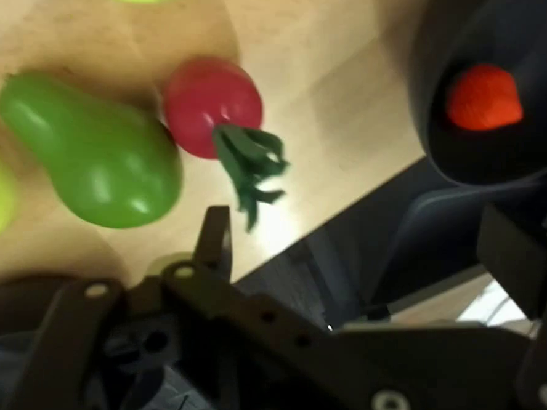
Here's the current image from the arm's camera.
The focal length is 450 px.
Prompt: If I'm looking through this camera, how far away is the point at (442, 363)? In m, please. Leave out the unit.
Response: 0.083

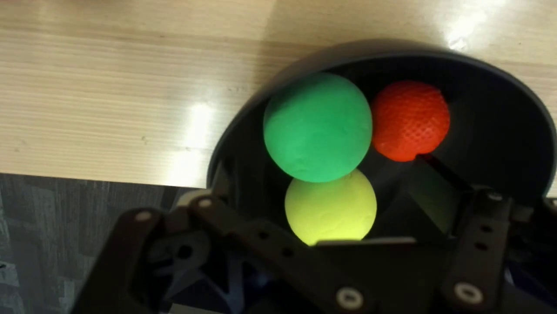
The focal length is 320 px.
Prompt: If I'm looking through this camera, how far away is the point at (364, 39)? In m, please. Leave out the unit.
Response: 0.177

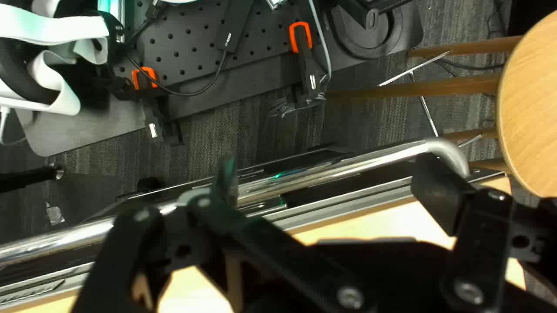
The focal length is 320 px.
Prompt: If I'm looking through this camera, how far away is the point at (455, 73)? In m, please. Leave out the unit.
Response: 1.448

